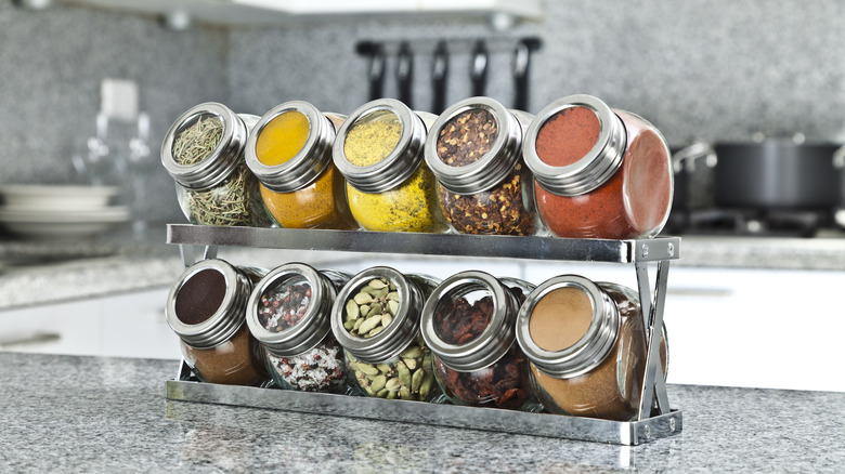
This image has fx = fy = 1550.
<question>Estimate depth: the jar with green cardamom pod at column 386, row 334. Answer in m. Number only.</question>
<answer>0.746</answer>
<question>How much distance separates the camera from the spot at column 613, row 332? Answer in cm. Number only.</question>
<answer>71.6</answer>
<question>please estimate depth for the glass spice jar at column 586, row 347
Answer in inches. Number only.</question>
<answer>27.9</answer>
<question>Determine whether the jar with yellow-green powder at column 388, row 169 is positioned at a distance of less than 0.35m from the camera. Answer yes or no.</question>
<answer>No.</answer>
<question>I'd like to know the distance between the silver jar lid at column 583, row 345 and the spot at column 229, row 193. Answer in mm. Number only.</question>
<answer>218</answer>
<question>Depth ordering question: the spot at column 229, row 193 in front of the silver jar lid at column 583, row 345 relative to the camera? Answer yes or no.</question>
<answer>No.</answer>
